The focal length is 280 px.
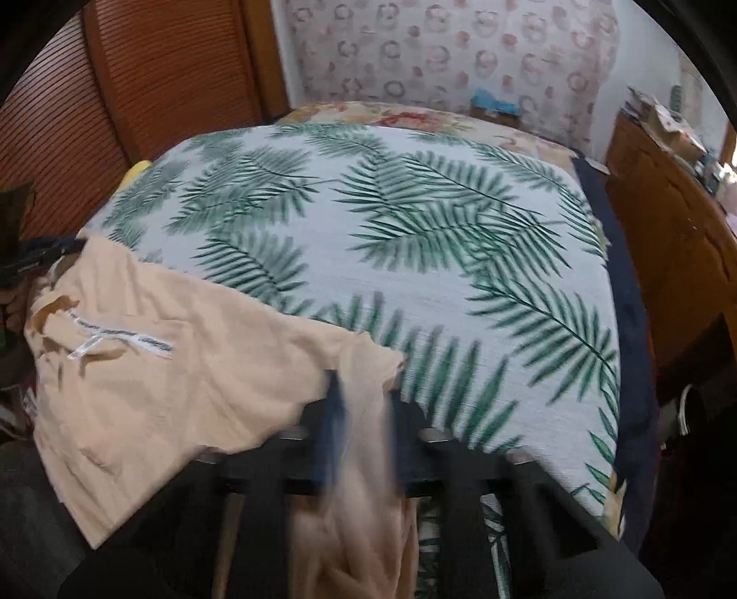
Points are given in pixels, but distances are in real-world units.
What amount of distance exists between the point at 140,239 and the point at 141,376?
19.6 centimetres

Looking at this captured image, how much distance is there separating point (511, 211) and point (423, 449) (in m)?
0.208

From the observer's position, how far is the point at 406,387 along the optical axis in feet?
0.438

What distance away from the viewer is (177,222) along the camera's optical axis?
0.244 m

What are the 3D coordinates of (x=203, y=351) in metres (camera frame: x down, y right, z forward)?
(0.025, -0.087, 0.139)

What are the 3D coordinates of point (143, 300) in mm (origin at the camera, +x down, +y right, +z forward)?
(-4, -162, 168)

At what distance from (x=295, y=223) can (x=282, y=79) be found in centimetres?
225.8

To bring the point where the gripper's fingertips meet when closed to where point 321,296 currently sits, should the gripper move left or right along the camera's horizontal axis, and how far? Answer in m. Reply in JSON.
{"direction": "left", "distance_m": 0.025}

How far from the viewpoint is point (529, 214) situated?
203mm

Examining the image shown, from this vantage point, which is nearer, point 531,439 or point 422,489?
point 422,489

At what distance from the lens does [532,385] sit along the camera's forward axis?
0.410ft

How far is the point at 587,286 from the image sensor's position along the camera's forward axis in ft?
0.513

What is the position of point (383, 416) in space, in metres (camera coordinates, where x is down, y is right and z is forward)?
(0.044, 0.009, 0.106)

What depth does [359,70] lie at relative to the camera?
5.009ft

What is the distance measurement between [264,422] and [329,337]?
0.051 meters

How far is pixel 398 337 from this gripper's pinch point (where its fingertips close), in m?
0.034

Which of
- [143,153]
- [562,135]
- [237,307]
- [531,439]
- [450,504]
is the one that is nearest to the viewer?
[450,504]

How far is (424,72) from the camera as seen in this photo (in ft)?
4.589

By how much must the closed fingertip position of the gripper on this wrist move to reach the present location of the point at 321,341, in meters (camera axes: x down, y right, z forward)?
(-0.020, -0.020, 0.005)

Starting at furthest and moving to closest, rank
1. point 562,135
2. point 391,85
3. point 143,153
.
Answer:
point 391,85 → point 562,135 → point 143,153

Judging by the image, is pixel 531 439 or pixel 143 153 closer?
pixel 531 439

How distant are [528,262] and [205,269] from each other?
237 mm

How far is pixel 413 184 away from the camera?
0.233 m

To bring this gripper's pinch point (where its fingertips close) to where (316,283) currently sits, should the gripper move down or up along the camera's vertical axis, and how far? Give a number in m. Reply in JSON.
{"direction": "up", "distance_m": 0.051}

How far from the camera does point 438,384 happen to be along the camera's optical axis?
0.133m

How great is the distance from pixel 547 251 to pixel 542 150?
43.67 inches

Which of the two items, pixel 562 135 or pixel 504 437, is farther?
pixel 562 135
